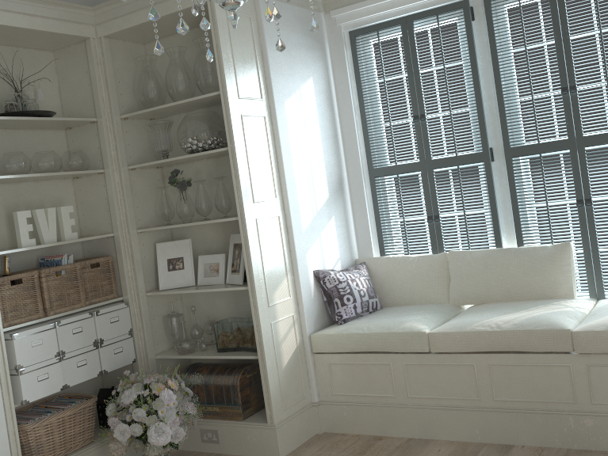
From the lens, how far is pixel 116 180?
14.7 feet

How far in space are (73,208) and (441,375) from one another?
8.44 feet

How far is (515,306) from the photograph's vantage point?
161 inches

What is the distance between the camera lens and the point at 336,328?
4.32m

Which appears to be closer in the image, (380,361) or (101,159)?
(380,361)

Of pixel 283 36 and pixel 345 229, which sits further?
pixel 345 229

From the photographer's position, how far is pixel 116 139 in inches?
175

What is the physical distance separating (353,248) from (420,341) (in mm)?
1136

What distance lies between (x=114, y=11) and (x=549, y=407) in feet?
11.1

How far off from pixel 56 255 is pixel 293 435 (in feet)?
5.81

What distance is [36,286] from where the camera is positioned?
4.02 m

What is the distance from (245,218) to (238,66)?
89cm

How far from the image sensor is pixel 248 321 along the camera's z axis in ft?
14.4

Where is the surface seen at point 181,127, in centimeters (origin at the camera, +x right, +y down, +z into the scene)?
(-74, -61, 424)

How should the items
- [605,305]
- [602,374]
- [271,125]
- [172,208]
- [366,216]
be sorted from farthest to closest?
[366,216] > [172,208] > [271,125] > [605,305] > [602,374]

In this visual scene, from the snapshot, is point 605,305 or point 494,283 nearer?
point 605,305

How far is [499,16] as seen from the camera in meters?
4.24

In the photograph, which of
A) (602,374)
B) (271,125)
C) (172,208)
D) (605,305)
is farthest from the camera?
(172,208)

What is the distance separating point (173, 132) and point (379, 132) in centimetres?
140

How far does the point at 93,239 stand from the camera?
182 inches

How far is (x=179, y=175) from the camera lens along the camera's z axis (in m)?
4.71

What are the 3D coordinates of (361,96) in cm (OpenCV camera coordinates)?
(39, -91, 480)

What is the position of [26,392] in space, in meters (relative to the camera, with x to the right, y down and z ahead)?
(-1.47, 0.87, 3.80)
